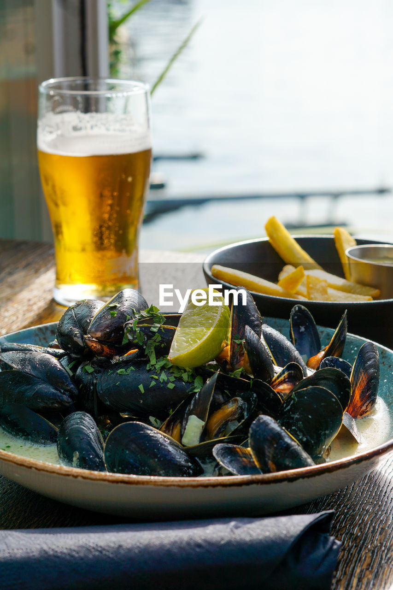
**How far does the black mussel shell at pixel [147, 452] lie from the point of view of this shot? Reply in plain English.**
That's 16 inches.

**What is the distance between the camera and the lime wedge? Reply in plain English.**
17 inches.

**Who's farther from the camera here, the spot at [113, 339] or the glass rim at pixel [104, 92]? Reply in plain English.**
That would be the glass rim at pixel [104, 92].

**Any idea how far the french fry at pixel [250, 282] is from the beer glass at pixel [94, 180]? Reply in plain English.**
I'd say 6 inches.

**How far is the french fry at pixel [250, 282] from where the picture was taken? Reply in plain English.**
Depth: 23 inches.

